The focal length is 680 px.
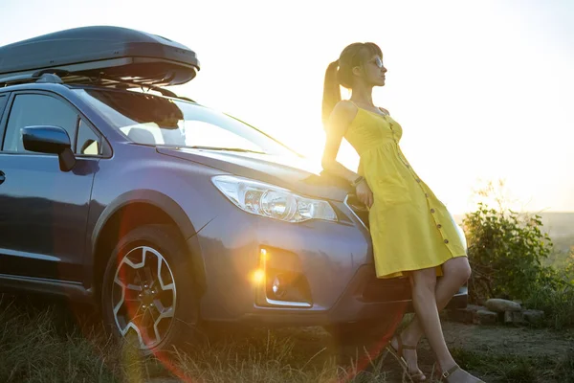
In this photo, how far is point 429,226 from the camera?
369 cm

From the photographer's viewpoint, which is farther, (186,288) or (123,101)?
(123,101)

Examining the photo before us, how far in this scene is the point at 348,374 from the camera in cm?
327

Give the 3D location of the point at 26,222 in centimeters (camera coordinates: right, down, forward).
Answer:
(-169, 20, 439)

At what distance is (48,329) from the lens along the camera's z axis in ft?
13.5

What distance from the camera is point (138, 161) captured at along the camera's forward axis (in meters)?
3.85

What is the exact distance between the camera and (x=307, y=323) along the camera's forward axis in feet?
11.1

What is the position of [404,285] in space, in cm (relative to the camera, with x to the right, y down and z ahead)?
(64, 52, 371)

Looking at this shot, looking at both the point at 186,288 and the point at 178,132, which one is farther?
the point at 178,132

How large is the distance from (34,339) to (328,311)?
5.49 ft

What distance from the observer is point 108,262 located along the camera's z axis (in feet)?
12.7

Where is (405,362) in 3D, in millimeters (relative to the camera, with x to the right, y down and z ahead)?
(650, 939, 3721)

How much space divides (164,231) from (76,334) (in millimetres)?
1134

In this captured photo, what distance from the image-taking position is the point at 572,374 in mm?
3436

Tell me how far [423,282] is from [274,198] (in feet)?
3.11

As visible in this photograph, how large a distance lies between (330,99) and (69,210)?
68.2 inches

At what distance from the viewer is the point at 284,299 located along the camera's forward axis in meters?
3.37

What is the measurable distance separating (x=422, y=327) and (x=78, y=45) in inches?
130

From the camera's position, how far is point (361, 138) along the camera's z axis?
395 centimetres

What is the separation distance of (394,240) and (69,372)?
171 cm

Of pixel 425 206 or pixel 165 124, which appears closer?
pixel 425 206
